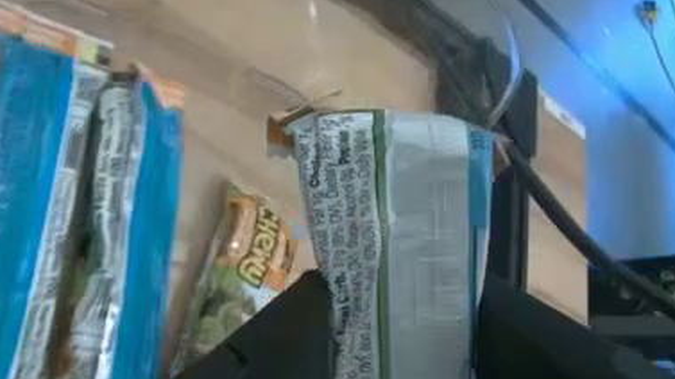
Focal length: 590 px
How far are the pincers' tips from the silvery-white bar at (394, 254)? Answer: Approx. 1.7 cm.
